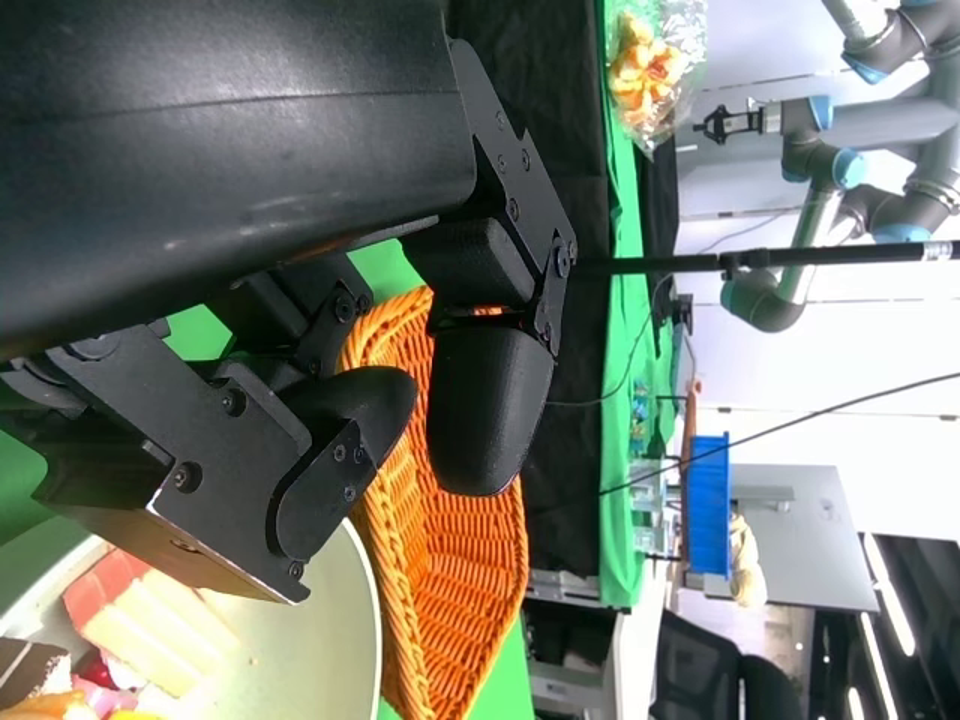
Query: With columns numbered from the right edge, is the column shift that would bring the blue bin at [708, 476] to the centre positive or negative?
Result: positive
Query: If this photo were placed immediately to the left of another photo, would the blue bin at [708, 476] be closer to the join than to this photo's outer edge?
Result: yes
